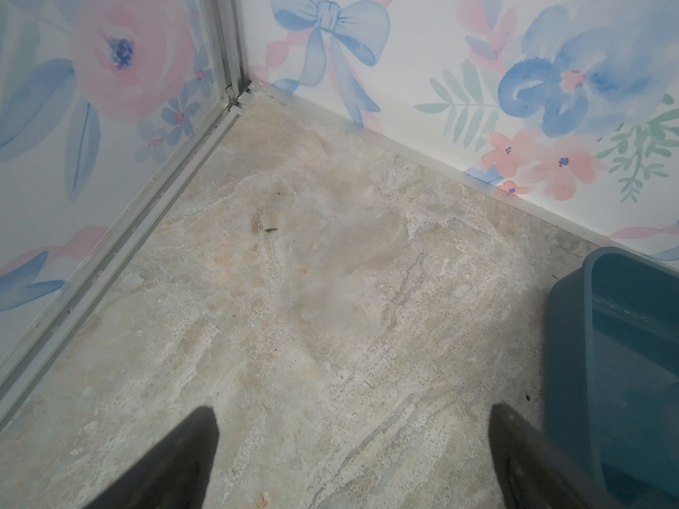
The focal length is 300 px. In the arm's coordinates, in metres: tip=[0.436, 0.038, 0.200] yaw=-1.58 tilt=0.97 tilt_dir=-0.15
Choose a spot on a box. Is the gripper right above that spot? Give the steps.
Box: at (577, 301)
Spot straight below the gripper: (310, 416)
Error right in the picture ≈ 0.246 m
Error up in the picture ≈ 0.091 m
Picture right, in the arm's axes = (cos(yaw), sin(yaw)) = (cos(-1.58), sin(-1.58)) = (-0.009, -1.000)
Picture up, in the arm's axes = (-sin(yaw), cos(yaw)) = (1.000, -0.009)
Move = error right × picture right + error up × picture up = 0.246 × (-0.009, -1.000) + 0.091 × (1.000, -0.009) = (0.089, -0.247) m
Target = tip + move = (0.436, 0.038) + (0.089, -0.247) = (0.525, -0.209) m
Length of the move = √(0.089² + (-0.247)²) = 0.263 m
Lined up (within 0.02 m)? 0.263 ≥ 0.02, so no
